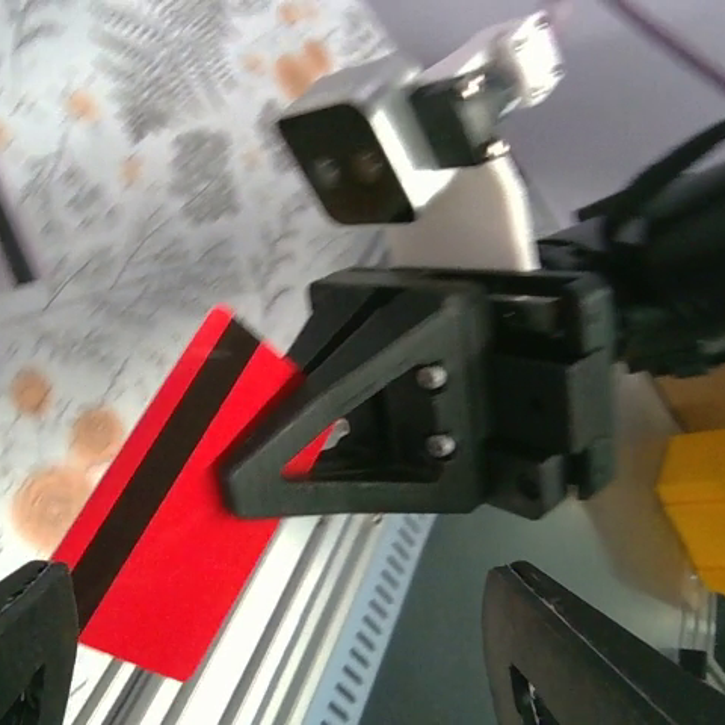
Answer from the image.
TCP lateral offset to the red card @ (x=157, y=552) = Left: 1.2 inches
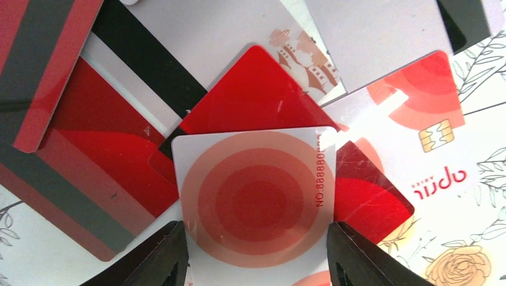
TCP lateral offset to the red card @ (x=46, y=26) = Left: 2.5 inches
